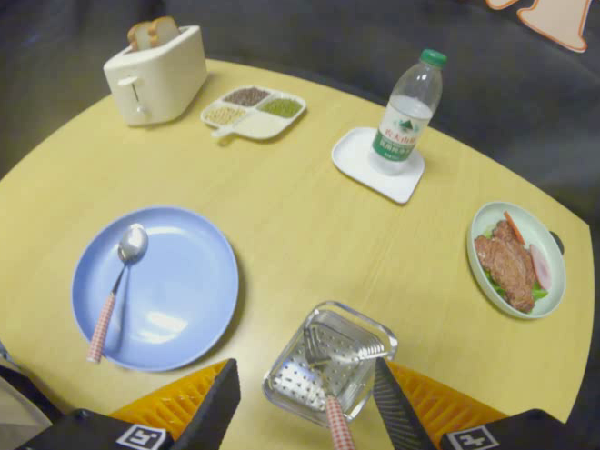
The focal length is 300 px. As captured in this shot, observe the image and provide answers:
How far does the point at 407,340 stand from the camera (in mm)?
303

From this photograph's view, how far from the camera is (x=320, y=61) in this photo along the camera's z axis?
0.601 m

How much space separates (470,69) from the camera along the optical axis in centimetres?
43.1

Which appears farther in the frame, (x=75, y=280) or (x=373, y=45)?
(x=373, y=45)

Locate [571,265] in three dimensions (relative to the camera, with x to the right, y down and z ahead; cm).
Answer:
(48.8, 6.8, 36.5)

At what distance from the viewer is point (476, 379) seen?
0.890 ft

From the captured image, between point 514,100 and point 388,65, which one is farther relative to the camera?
point 388,65

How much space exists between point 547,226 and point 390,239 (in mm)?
338

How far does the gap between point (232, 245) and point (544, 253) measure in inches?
18.84

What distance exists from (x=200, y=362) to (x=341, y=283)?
0.196 m

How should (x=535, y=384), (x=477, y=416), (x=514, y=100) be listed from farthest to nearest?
(x=514, y=100)
(x=535, y=384)
(x=477, y=416)

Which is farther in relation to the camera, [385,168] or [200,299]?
[385,168]

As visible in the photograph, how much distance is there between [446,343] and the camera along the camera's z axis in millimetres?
300

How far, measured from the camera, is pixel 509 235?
14.04 inches

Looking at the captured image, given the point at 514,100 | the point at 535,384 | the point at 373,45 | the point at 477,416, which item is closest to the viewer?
the point at 477,416

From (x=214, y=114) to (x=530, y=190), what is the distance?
0.622 m

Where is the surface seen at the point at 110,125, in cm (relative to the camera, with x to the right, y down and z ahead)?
(-40.4, -25.1, 50.8)

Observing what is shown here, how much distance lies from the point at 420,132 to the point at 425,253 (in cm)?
18.8

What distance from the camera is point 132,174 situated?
1.408 feet

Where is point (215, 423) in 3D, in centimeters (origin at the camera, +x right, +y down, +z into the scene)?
(-3.6, 9.1, 9.2)

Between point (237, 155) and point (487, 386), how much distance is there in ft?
1.706

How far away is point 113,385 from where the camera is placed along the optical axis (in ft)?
0.829

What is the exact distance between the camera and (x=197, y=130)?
1.593 feet
